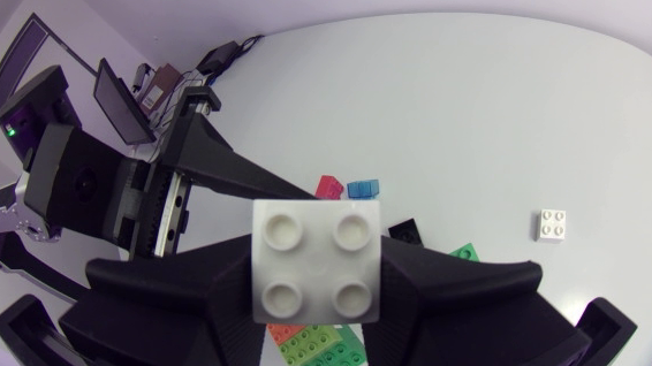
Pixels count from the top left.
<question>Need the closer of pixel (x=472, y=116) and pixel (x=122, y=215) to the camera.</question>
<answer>pixel (x=122, y=215)</answer>
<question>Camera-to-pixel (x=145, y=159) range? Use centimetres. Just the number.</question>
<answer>96.6</answer>
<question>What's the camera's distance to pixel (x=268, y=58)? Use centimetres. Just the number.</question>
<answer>73.4</answer>
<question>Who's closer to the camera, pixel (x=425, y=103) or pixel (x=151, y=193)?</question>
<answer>pixel (x=151, y=193)</answer>
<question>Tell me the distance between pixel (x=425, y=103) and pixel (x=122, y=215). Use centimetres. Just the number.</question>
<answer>39.0</answer>
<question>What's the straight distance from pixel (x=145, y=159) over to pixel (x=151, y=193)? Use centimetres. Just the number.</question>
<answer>111.3</answer>
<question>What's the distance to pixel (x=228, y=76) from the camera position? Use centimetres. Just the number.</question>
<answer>84.6</answer>
